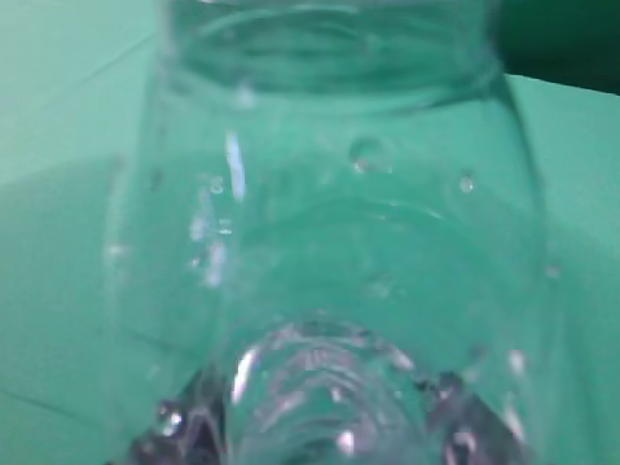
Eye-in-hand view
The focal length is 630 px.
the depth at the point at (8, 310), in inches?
The depth is 10.1 in.

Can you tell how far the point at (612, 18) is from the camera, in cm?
It's about 42.2 cm away.

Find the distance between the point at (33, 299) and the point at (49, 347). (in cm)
Around 2.8 cm.

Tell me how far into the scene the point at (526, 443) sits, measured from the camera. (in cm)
21.9 cm or so.

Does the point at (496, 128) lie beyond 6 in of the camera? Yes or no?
Yes

